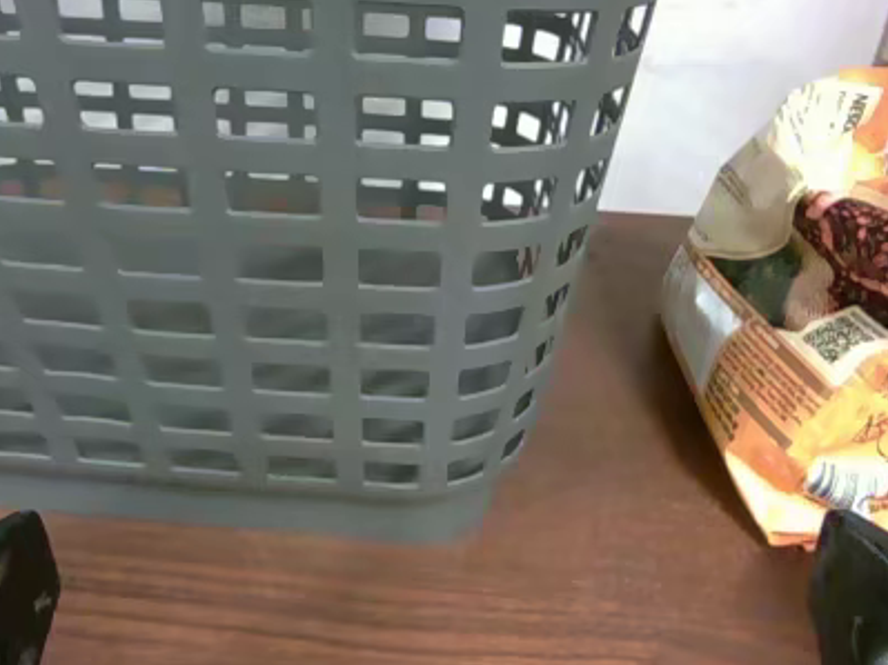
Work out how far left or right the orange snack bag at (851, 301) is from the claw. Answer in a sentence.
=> In the left-right direction, the orange snack bag at (851, 301) is displaced from the claw by 16.9cm to the right.
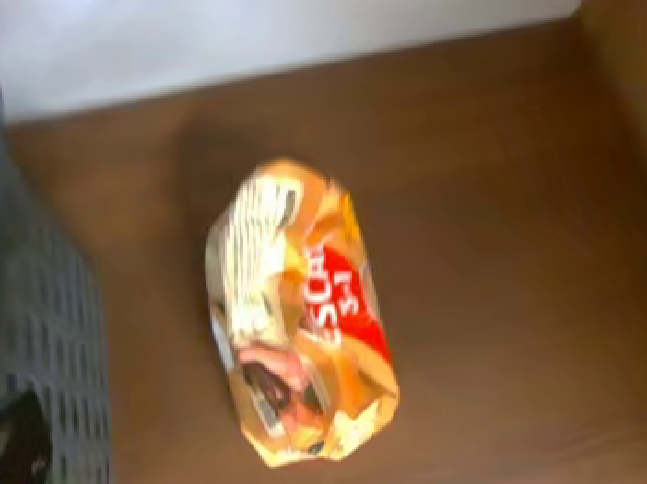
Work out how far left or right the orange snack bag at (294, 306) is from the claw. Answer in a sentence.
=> In the left-right direction, the orange snack bag at (294, 306) is displaced from the claw by 5.0cm to the left.
